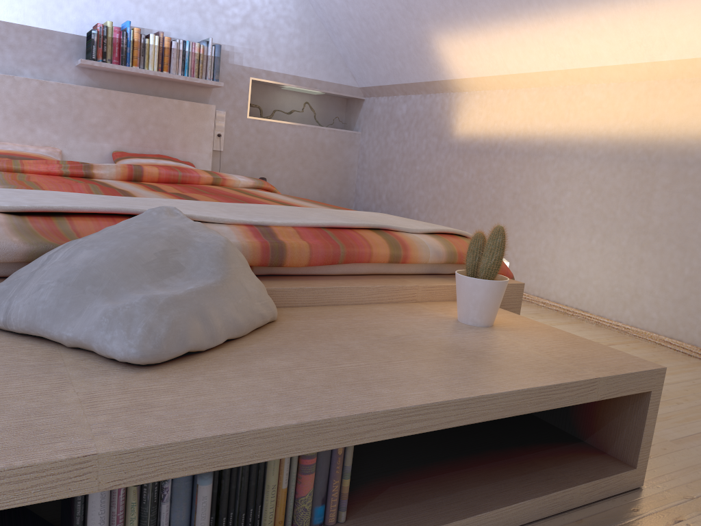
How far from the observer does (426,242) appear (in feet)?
6.44

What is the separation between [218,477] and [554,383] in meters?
0.68

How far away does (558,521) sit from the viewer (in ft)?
4.21

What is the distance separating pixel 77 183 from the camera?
226cm

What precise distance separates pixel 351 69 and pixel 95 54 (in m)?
1.98

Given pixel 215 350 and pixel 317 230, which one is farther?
pixel 317 230

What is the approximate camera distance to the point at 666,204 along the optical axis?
286cm

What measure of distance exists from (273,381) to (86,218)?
76 centimetres

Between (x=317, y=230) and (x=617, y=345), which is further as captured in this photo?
(x=617, y=345)

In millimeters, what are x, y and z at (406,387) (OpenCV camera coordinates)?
(103, 228, 1107)

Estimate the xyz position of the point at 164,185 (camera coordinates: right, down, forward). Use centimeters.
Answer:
(-89, -37, 291)

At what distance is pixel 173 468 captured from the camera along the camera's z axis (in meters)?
0.82

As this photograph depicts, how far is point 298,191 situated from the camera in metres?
4.92

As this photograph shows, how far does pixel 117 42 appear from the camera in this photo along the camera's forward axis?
3.83 metres

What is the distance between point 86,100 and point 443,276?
2950mm

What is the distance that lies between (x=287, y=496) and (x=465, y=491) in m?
0.42

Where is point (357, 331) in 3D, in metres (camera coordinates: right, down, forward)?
(0.02, 0.16, 1.44)

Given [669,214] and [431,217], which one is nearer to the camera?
[669,214]

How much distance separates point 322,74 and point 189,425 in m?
4.32

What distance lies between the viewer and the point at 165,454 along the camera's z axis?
810 millimetres

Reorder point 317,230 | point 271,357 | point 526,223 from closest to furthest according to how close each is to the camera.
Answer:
point 271,357 → point 317,230 → point 526,223

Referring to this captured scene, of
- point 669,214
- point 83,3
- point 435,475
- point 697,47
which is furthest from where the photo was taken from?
point 83,3

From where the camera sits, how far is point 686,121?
9.13 ft
